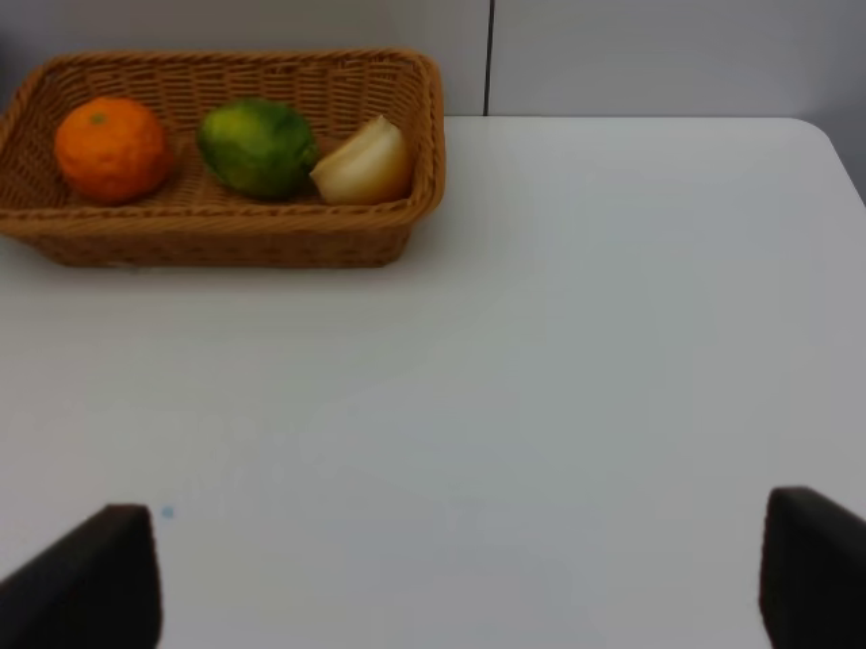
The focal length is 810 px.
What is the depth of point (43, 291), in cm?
53.6
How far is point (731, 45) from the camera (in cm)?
63.6
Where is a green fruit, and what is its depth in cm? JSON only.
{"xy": [257, 145], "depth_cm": 53.4}
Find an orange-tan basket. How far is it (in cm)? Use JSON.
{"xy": [194, 223], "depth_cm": 48.2}
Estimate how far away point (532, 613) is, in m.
0.38
